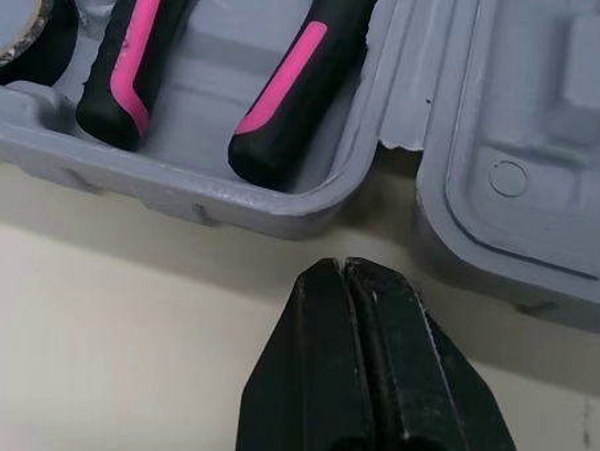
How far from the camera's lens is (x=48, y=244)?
10.5 centimetres

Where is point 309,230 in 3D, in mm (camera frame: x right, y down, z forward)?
(2, 1, 95)

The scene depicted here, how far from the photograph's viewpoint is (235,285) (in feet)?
0.335

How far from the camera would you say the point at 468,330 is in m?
0.099

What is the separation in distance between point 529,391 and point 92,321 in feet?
0.271

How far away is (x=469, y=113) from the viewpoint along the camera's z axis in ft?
0.297

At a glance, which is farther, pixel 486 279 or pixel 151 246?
pixel 151 246

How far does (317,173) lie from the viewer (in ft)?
0.338

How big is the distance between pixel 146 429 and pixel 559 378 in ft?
0.250

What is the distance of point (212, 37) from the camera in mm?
114

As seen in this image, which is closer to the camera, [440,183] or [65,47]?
[440,183]

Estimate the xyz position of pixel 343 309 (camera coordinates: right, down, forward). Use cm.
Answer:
(0.7, 1.3, 8.0)

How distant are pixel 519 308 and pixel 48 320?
91 millimetres

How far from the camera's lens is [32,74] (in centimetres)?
10.6

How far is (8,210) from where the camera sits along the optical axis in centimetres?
10.7

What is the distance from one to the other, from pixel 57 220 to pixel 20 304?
18 mm

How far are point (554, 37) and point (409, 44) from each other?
40mm

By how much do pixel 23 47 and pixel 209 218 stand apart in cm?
5.1

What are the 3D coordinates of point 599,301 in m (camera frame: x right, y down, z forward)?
(0.045, 0.011, 0.078)

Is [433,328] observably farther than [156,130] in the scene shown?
No

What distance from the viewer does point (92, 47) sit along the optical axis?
0.115 m
